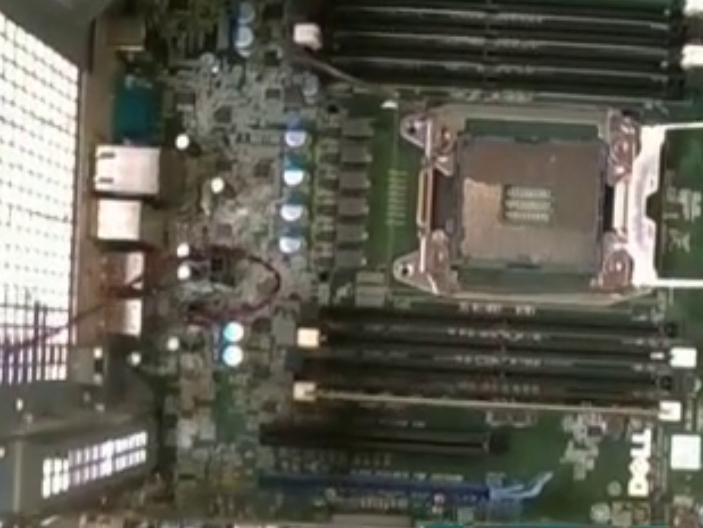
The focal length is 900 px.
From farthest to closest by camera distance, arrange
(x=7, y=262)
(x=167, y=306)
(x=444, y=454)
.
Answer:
(x=167, y=306)
(x=444, y=454)
(x=7, y=262)

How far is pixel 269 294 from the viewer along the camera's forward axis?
362 mm

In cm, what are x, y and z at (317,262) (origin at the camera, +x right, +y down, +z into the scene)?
(-1.3, 0.0, 36.3)

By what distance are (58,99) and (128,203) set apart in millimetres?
42

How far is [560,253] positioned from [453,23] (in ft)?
0.326

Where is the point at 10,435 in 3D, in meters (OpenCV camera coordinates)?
(-0.098, 0.050, 0.270)

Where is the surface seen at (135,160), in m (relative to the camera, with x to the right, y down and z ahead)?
(-0.077, -0.036, 0.346)

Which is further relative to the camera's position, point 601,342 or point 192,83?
point 192,83

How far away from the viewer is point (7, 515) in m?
0.259

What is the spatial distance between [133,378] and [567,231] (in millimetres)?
179

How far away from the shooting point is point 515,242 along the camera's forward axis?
0.352 meters

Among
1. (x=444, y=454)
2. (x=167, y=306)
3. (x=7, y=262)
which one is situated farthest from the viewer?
(x=167, y=306)

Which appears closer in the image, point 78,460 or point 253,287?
point 78,460

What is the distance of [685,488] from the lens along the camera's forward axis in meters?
0.337

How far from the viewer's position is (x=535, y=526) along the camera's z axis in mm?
162

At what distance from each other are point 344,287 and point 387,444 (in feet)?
0.211

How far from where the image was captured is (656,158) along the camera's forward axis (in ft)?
1.115

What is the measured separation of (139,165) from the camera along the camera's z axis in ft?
1.134

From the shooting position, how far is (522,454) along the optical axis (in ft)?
1.136

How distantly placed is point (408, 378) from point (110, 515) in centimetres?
12.0

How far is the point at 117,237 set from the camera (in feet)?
1.132

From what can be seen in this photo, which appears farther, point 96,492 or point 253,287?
point 253,287

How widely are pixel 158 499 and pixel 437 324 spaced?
12.4 centimetres
